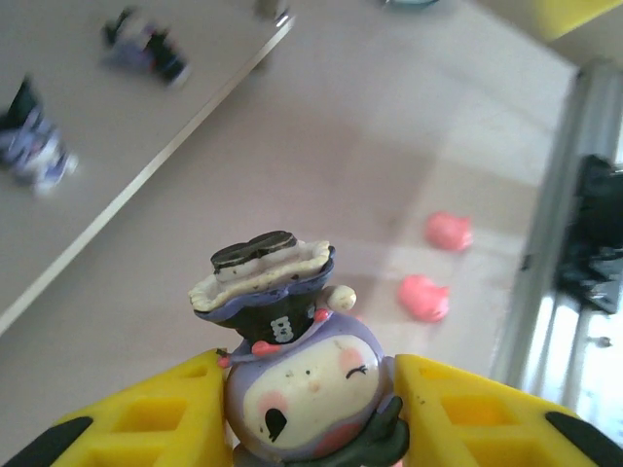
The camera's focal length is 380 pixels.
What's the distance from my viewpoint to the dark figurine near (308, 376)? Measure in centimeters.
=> 7.5 centimeters.
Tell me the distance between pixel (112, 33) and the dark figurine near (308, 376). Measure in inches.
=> 11.3 inches.
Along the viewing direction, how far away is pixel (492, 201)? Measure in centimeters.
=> 41.5 centimeters.
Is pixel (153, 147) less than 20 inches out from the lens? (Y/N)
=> Y.
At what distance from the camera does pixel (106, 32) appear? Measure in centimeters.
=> 26.5 centimeters.
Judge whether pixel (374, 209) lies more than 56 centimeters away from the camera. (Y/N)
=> N.
